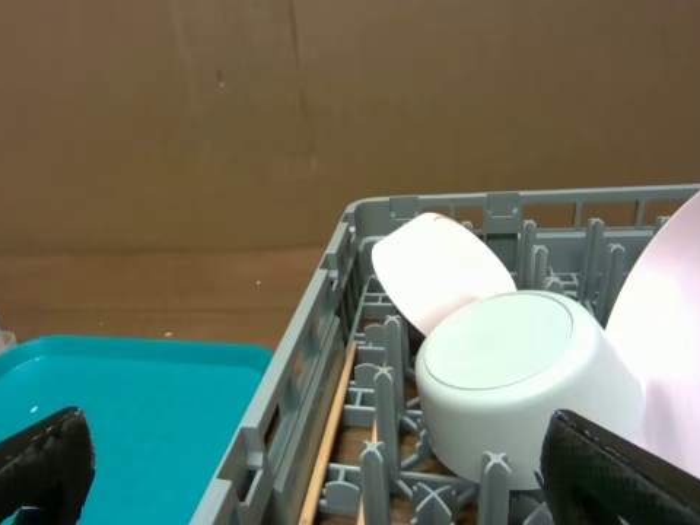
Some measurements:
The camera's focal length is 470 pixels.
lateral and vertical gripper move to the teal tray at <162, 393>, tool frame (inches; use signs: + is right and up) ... -5.2, -7.8
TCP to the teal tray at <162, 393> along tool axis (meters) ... 0.245
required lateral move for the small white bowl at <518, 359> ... right
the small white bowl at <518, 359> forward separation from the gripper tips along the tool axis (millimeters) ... 114
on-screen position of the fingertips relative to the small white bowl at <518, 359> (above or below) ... below
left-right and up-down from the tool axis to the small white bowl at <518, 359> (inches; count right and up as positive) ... 3.8, -2.6
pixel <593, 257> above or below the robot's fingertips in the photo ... above
